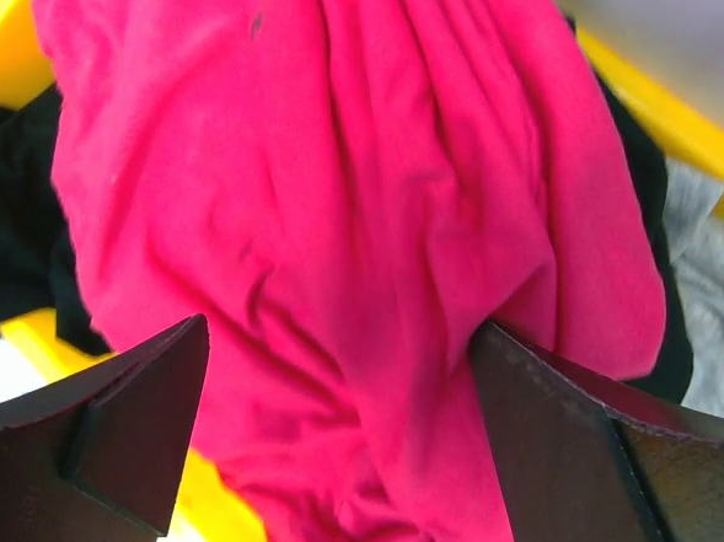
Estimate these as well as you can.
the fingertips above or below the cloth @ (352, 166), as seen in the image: Below.
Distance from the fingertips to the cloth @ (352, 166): 50 millimeters.
